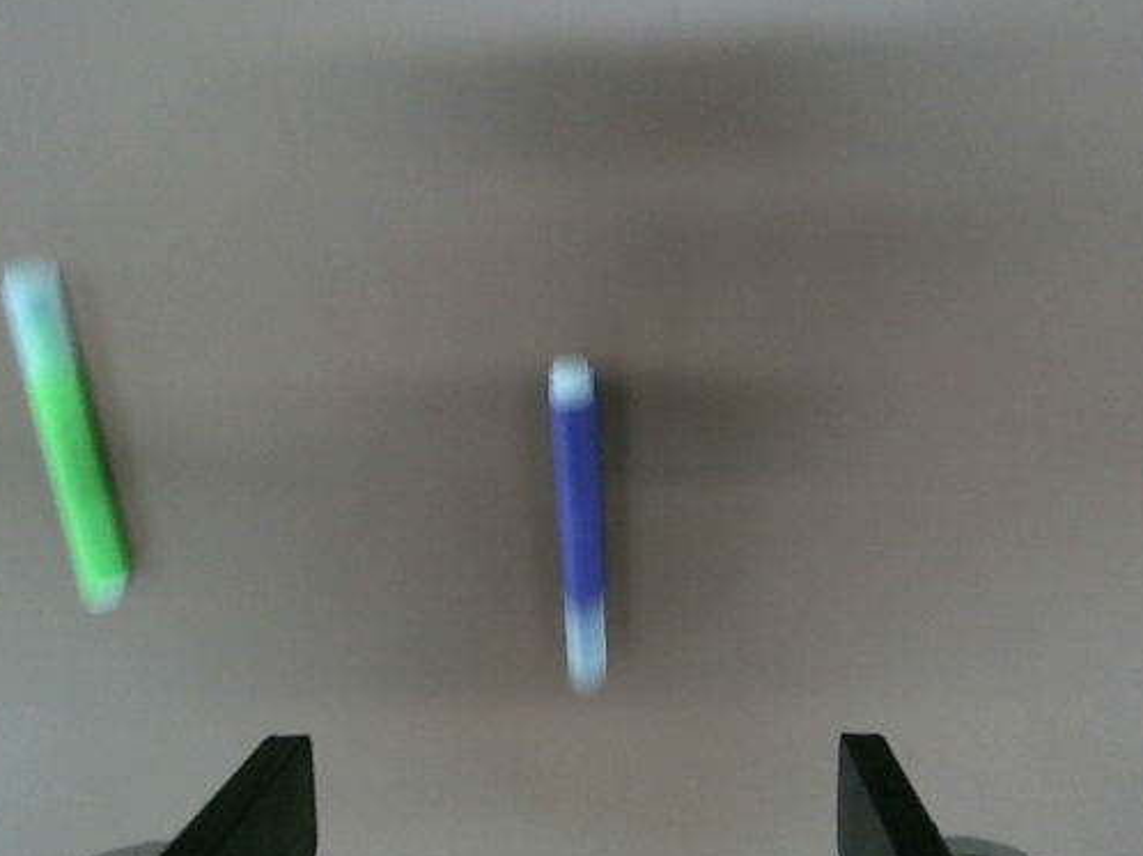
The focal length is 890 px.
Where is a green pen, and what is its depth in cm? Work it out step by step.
Location: (37, 315)
Opposite edges: (40, 442), (95, 428)
Span in pixels = sqrt((95 - 40)^2 + (442 - 428)^2) = 57 px
Real span ≈ 1.9 cm
Distance = focal length * real span / span in pixels = 890 * 1.9 / 57 = 29.7 cm
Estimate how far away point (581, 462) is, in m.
0.307
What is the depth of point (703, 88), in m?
0.255
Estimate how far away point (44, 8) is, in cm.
25.4
